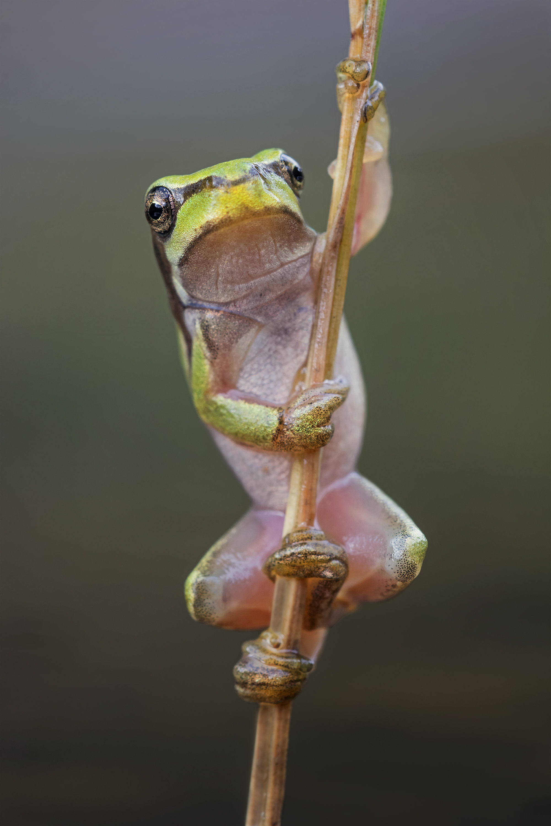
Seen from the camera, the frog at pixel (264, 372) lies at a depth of 102 mm.
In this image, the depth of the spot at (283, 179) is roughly 95 mm.
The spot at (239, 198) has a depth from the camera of 92 mm.
